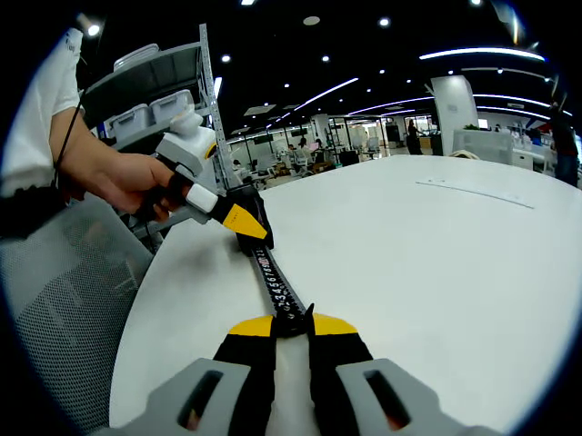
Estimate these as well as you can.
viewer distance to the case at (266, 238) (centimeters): 23.6
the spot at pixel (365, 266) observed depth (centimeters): 16.8
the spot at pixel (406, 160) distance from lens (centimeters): 71.8
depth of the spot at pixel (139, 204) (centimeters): 19.2
